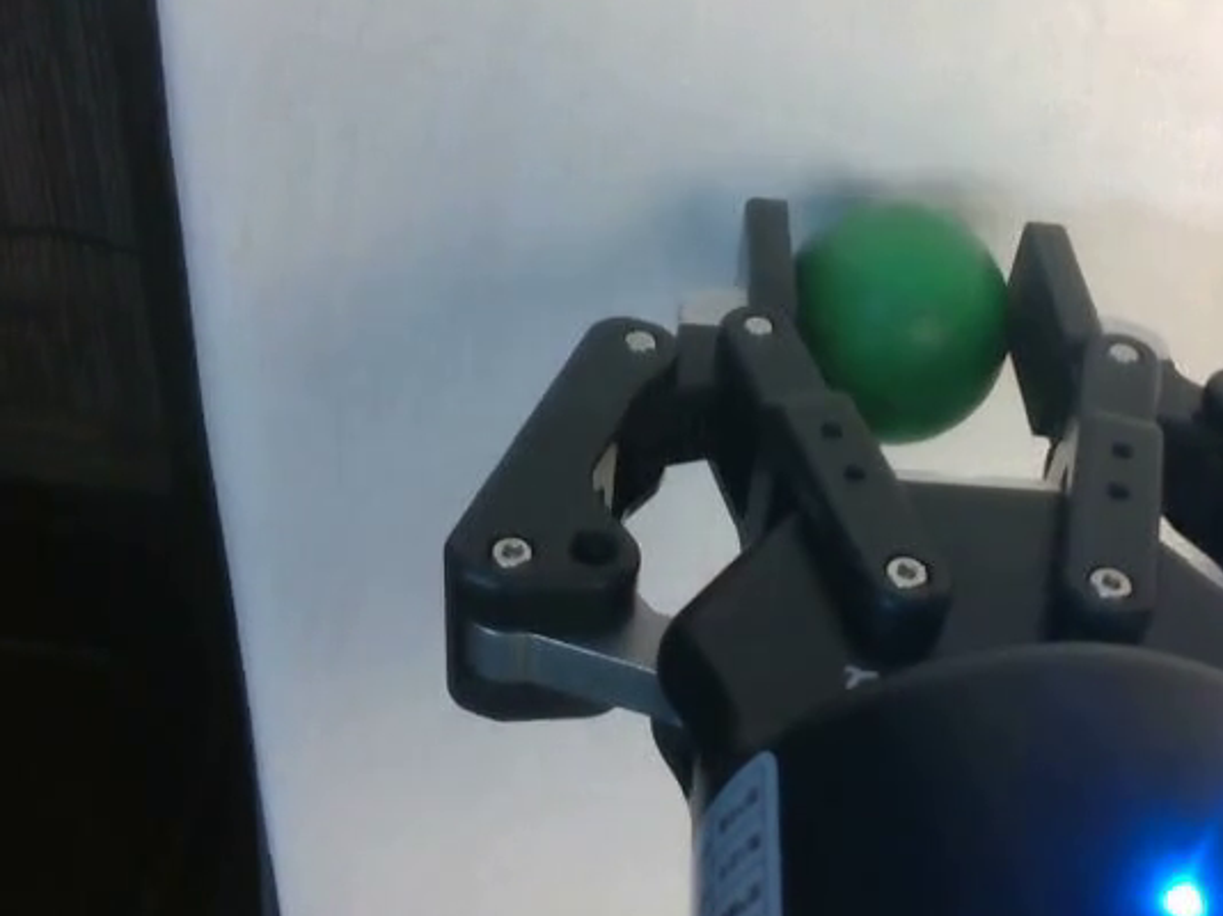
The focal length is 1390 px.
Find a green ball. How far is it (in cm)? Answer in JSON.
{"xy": [903, 291], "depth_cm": 24.5}
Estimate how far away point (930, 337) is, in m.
0.245
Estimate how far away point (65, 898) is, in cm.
119.6
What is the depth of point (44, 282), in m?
1.223
